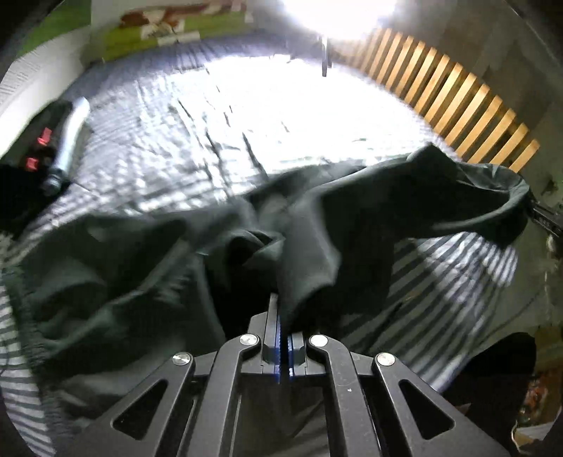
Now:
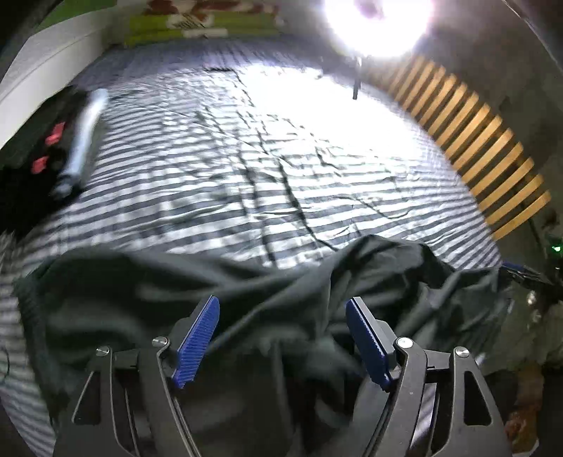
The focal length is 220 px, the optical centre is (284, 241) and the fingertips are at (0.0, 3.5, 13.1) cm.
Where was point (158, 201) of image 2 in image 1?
[135, 182]
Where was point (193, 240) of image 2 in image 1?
[164, 209]
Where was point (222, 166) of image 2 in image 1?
[191, 145]
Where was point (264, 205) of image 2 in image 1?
[228, 172]
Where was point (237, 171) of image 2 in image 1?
[204, 147]
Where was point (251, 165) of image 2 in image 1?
[217, 141]
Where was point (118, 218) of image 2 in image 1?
[100, 201]
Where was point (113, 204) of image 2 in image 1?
[96, 190]
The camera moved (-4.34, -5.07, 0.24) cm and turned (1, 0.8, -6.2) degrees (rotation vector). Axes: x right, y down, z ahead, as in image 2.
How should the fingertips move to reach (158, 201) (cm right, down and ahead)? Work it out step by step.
Same point in image 1: (135, 182)
Lens distortion: too large to triangulate
Estimated depth ~ 24.4 cm
Right of the camera ~ -16.0 cm
Down from the camera ~ -5.0 cm
Offset = (right, down, depth) - fingertips = (-16.0, -5.0, 24.4) - (0.0, 3.5, 13.1) = (-16.0, -8.5, 11.3) cm
Between the fingers? no
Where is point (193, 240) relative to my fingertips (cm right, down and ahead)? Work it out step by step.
Same point in image 1: (164, 209)
Lens distortion: too large to triangulate
Estimated depth ~ 23.6 cm
Right of the camera ~ -10.4 cm
Down from the camera ~ 0.0 cm
Offset = (right, down, depth) - fingertips = (-10.4, 0.0, 23.6) - (0.0, 3.5, 13.1) = (-10.4, -3.5, 10.5) cm
Between the fingers? no
